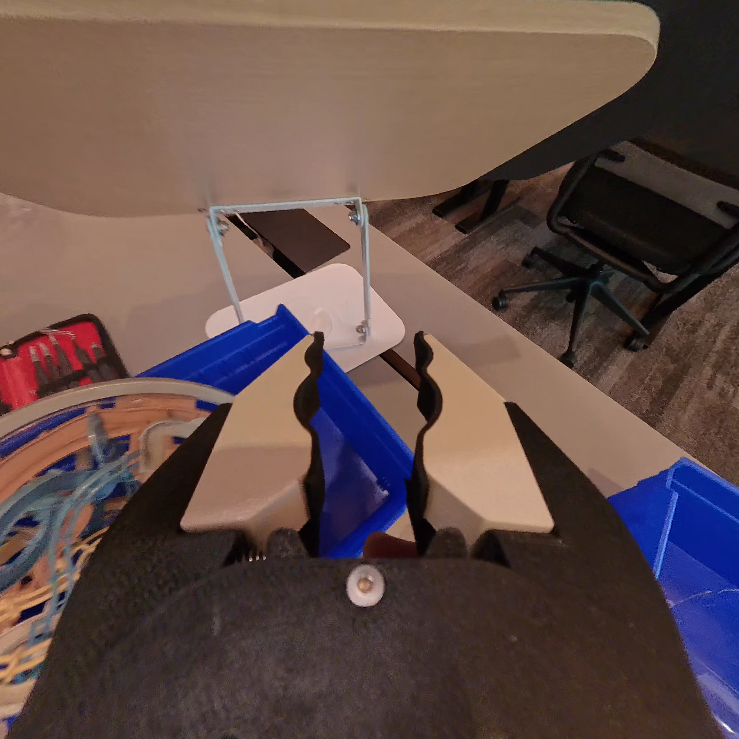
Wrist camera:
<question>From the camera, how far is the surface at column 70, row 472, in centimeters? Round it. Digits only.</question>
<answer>18</answer>
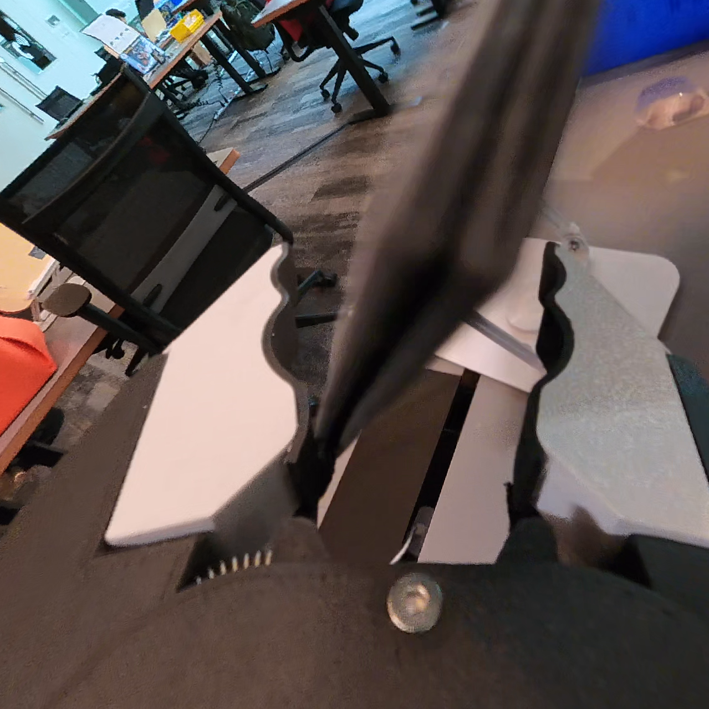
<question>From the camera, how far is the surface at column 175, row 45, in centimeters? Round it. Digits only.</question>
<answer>400</answer>
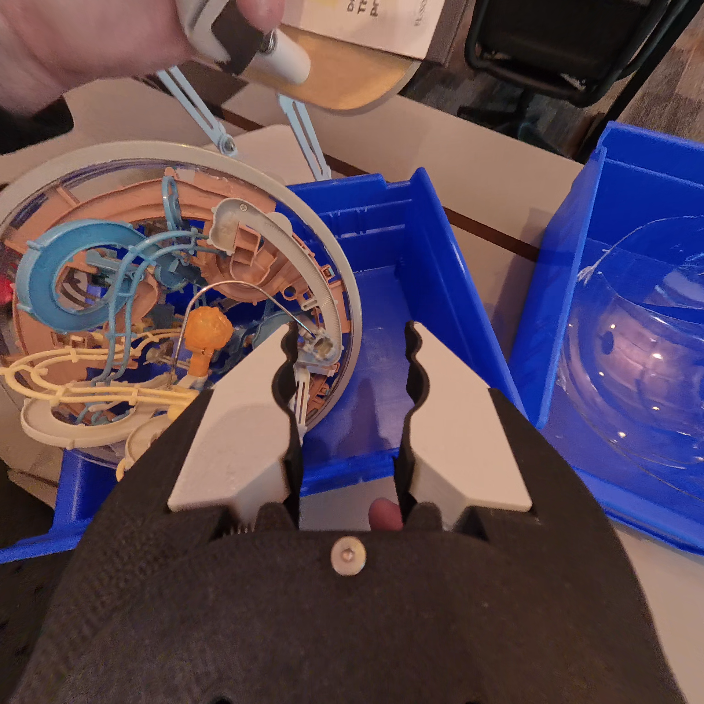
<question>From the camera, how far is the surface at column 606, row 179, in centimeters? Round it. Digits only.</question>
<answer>28</answer>
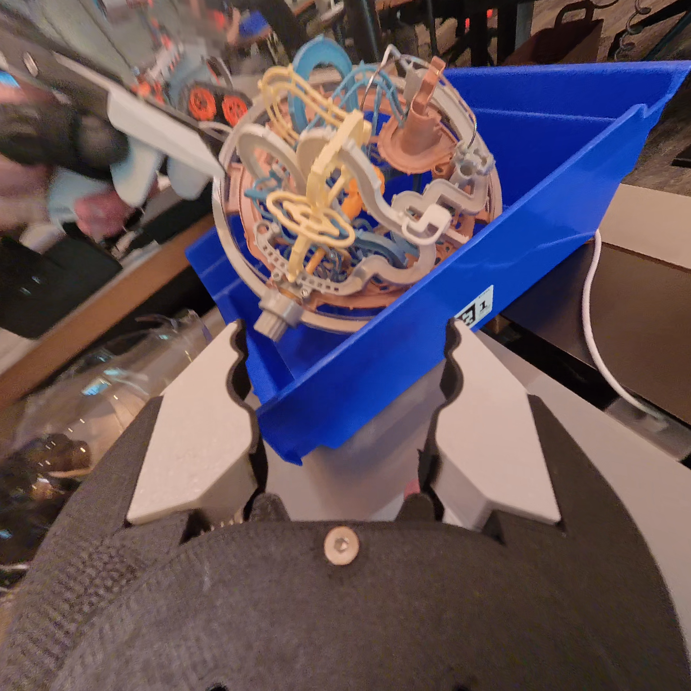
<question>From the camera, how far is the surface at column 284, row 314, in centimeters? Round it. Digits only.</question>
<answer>18</answer>
